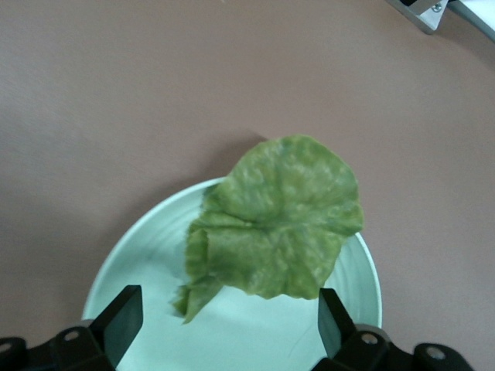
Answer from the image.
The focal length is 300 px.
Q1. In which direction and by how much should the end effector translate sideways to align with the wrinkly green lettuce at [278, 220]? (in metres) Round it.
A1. 0.03 m to the right

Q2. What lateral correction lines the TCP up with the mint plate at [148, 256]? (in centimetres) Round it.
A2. 5 cm to the left

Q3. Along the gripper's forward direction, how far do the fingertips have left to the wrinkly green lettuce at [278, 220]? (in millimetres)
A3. approx. 37 mm

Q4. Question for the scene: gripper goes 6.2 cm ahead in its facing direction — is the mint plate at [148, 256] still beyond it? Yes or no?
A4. no

